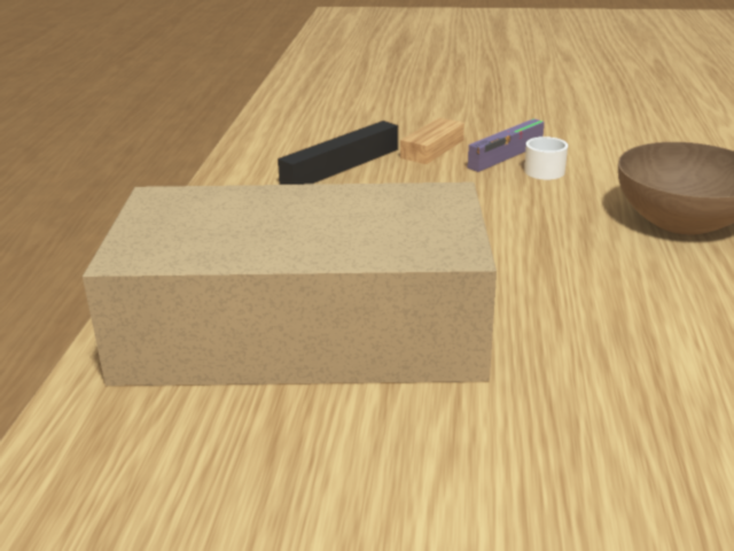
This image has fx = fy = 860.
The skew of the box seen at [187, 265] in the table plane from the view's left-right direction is 0°.
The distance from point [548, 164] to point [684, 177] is 96 mm.
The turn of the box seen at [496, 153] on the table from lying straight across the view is 43°.
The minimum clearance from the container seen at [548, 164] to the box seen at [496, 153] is 19 mm.
